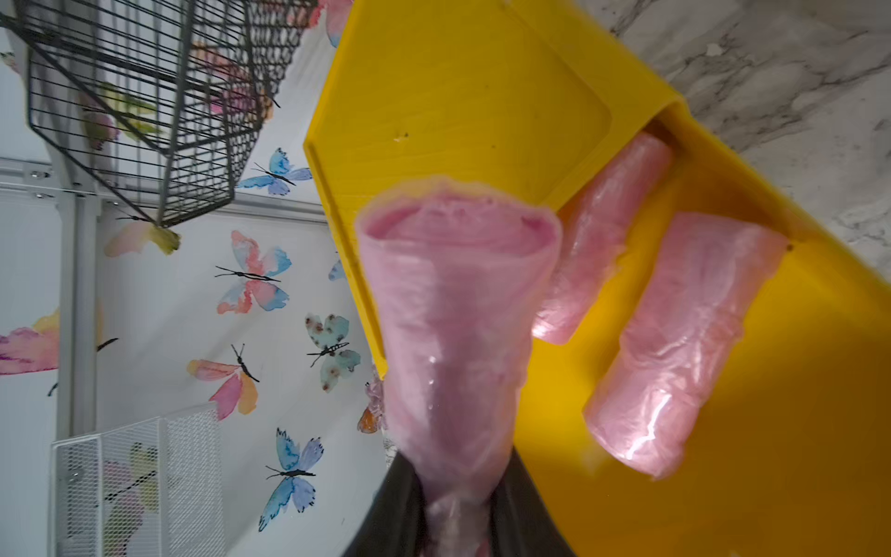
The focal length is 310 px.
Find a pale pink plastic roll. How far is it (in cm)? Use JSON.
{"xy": [719, 256], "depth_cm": 11.1}
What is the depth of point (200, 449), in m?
0.36
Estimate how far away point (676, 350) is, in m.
0.12
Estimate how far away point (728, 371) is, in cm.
13.2
